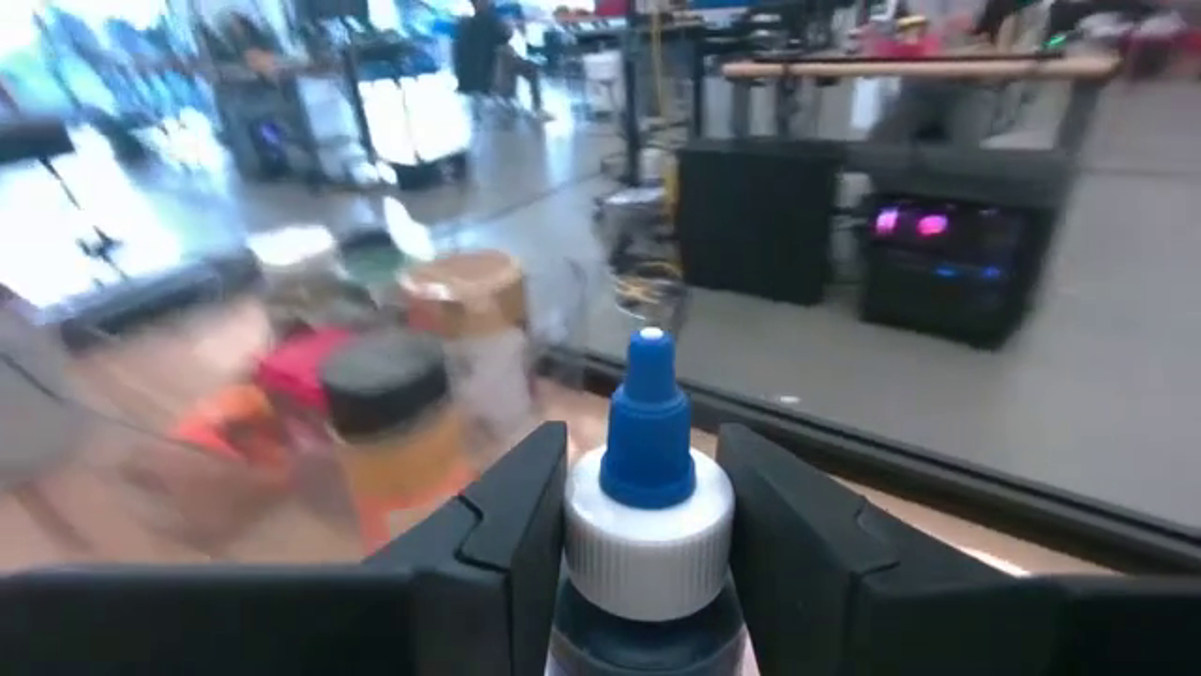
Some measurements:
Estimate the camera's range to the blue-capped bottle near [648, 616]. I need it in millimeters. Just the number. 86
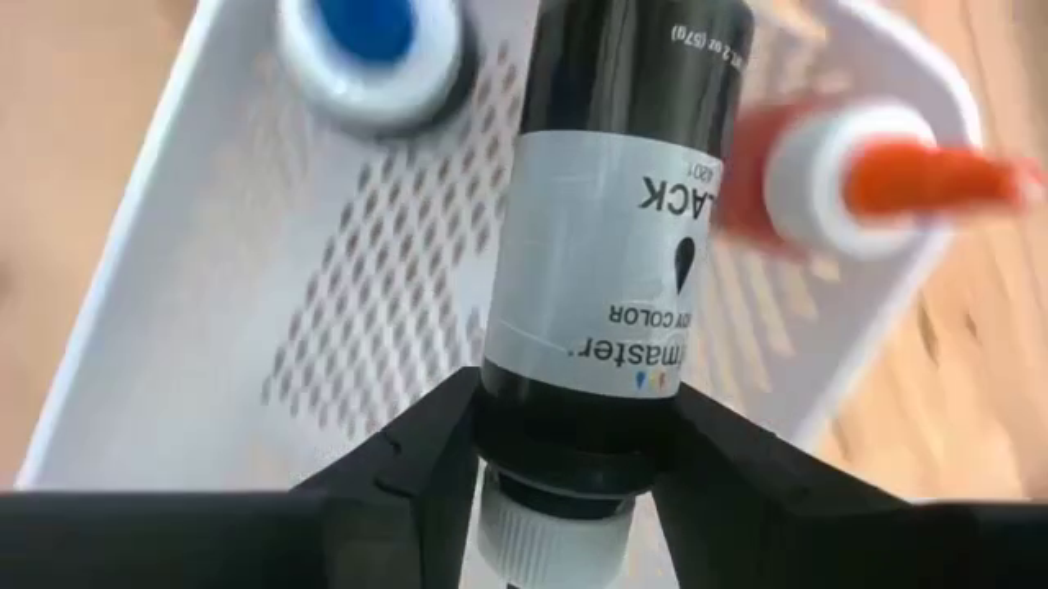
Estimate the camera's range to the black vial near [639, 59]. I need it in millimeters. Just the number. 72
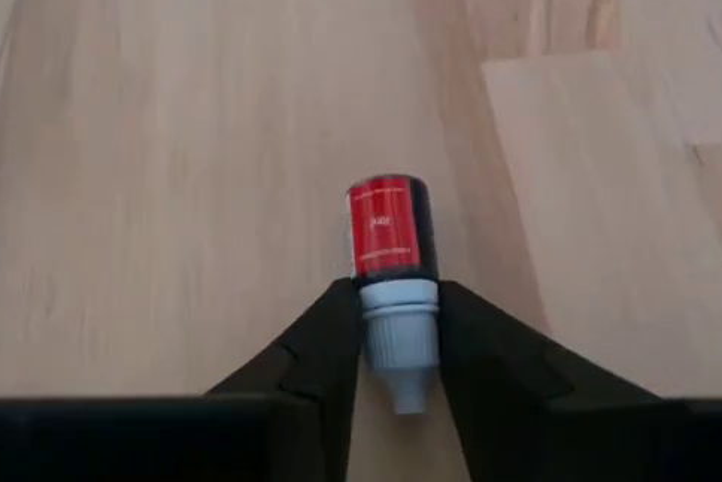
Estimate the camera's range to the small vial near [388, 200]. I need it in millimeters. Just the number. 96
